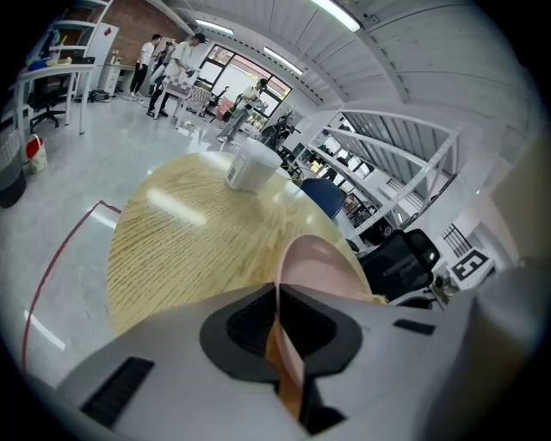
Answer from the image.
<question>Camera distance of the spot at (271, 237)? Write numbers in words.</question>
<answer>Twenty centimetres</answer>
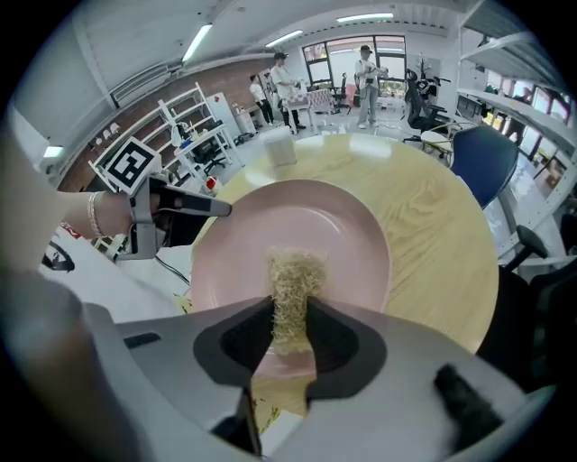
<question>Camera distance of the spot at (199, 125)? Write numbers in words.</question>
<answer>Two hundred fifty-eight centimetres</answer>
